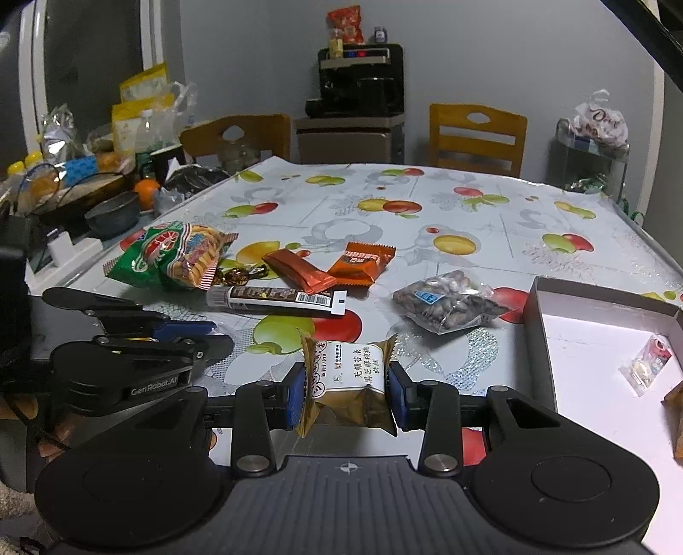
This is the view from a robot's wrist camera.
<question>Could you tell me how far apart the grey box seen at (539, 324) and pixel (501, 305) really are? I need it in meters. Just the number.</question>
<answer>0.045</answer>
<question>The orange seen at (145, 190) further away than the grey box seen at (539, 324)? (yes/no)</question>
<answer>yes</answer>
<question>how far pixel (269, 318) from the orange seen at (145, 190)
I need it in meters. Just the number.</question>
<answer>0.514</answer>
